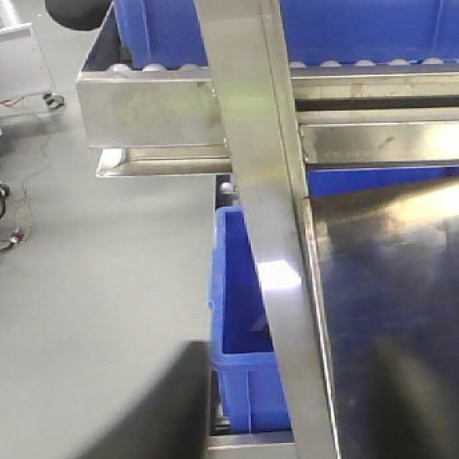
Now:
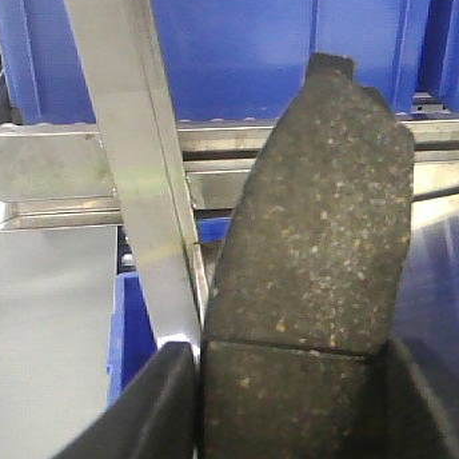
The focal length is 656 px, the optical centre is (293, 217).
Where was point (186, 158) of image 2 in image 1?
[299, 106]
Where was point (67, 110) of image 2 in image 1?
[178, 49]
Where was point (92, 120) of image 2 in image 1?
[204, 62]
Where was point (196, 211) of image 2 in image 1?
[308, 165]
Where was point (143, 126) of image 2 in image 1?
[258, 75]
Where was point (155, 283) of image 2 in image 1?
[263, 236]
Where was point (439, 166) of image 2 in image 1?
out of view
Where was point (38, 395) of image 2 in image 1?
[140, 311]
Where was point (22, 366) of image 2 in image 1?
[126, 282]
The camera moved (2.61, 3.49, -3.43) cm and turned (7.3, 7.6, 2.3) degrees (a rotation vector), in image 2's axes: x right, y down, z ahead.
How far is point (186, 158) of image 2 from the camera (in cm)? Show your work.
Match in image 1: (299, 106)
Lens distortion: small
With the camera's turn undone = (299, 106) rotated by (-7.3, -7.6, -2.3) degrees = (209, 192)
Shift in y = 192 - 158 = 34 px
Pixels from centre = 192 - 217 = -25 px
Depth = (focal length × move down - pixels from centre × move ahead) / shift = (656 × 3.49 - (-25) × (-3.43)) / 34 = (2289.44 - 85.75) / 34 = 2203.69 / 34 = 64.8 cm
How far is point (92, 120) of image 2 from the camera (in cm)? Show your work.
Match in image 1: (204, 62)
Lens distortion: small
With the camera's turn undone = (204, 62) rotated by (-7.3, -7.6, -2.3) degrees = (111, 151)
Shift in y = 151 - 120 = 31 px
Pixels from centre = 151 - 217 = -66 px
Depth = (focal length × move down - pixels from centre × move ahead) / shift = (656 × 3.49 - (-66) × (-3.43)) / 31 = (2289.44 - 226.38) / 31 = 2063.06 / 31 = 66.6 cm
